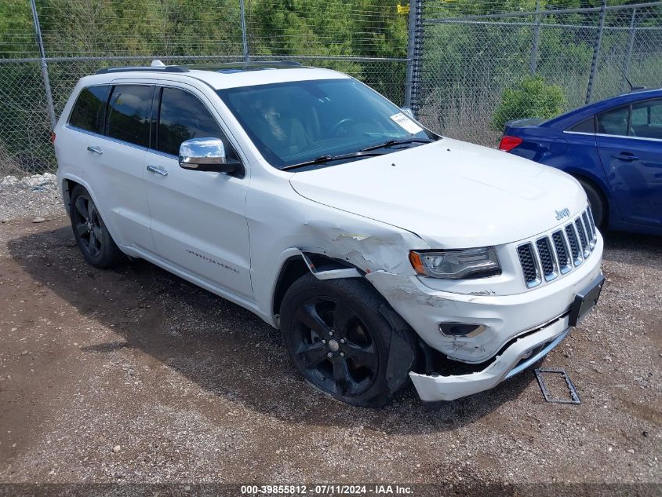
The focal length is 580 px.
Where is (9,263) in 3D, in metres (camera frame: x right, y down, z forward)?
(-3.31, 0.15, 5.96)

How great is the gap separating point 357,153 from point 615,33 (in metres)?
13.9

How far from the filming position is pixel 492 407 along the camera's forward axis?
11.2 ft

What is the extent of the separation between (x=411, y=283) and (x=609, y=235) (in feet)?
14.2

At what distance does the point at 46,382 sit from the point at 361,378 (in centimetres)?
210

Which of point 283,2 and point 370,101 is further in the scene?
point 283,2

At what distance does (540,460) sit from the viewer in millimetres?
2987

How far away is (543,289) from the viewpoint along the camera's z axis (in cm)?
303

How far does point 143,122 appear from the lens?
4.53 meters

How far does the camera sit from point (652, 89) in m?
5.60

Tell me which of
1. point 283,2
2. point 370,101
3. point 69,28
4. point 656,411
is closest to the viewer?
point 656,411

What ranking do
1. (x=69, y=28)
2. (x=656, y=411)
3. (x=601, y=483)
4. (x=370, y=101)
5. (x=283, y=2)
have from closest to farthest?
1. (x=601, y=483)
2. (x=656, y=411)
3. (x=370, y=101)
4. (x=69, y=28)
5. (x=283, y=2)

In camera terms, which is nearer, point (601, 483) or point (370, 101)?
point (601, 483)

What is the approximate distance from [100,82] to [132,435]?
3.24 m

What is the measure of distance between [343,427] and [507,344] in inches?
40.1

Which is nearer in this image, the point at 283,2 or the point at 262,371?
the point at 262,371

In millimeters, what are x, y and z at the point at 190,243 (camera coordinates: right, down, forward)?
(-995, -39, 4120)

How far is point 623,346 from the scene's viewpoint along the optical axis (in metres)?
4.06

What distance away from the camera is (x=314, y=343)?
3.52 meters

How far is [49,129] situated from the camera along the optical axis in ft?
31.7

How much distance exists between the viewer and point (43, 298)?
512 cm

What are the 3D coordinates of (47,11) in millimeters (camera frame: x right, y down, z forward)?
(-5094, -4255, 10418)

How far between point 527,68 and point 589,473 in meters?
11.1
